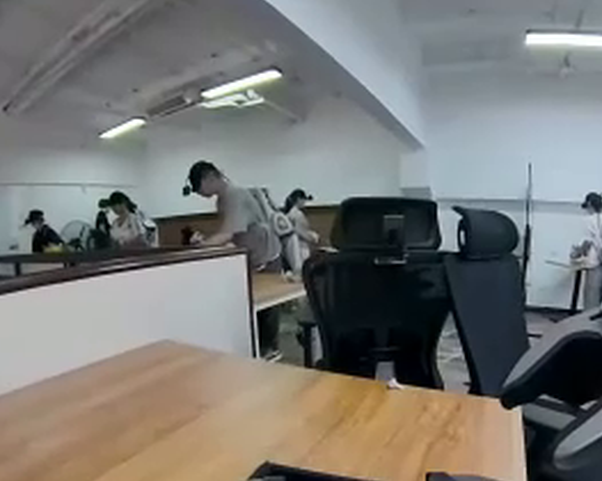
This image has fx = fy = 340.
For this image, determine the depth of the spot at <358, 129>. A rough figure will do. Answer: approximately 4.8 meters
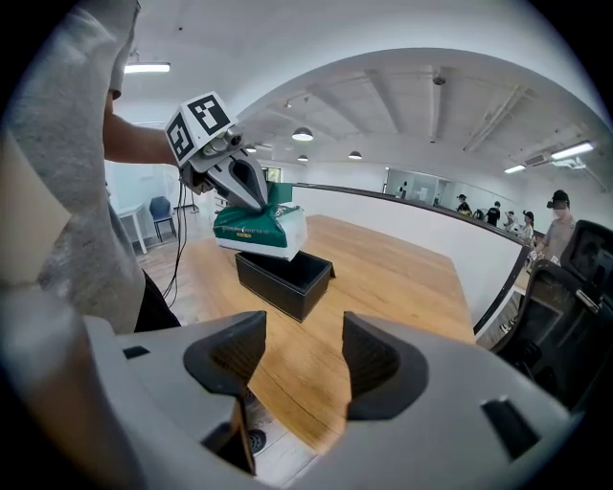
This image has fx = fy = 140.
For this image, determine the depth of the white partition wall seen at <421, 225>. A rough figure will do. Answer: approximately 0.8 meters
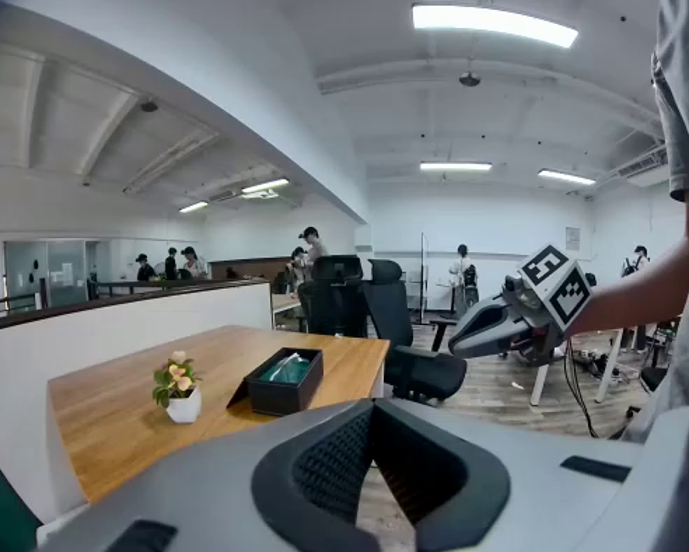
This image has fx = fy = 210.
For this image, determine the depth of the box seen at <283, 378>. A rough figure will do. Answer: approximately 0.4 meters
